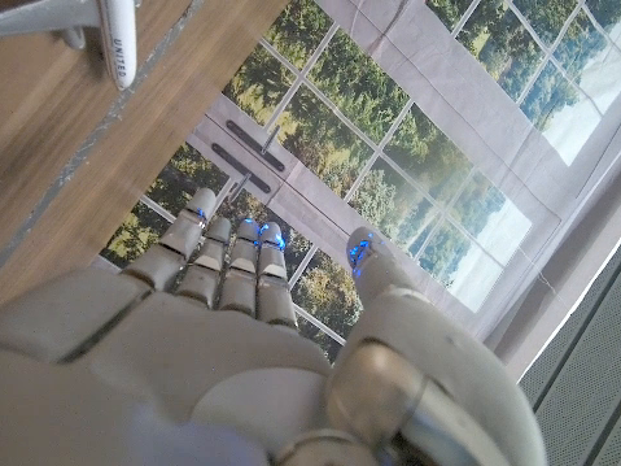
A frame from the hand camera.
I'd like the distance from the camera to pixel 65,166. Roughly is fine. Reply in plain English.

It's 211 mm away.

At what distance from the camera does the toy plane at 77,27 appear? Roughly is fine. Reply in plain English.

The camera is 135 mm from the toy plane at 77,27.

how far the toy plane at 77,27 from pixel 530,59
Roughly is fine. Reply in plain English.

It's about 814 mm.

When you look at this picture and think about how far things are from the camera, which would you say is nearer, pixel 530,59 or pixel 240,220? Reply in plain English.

Pixel 240,220 is the nearer one.

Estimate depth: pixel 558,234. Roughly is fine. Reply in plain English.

Depth: 719 mm.

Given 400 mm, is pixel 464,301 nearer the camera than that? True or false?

False

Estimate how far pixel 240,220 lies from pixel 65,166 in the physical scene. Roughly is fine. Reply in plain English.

It comes to 308 mm.

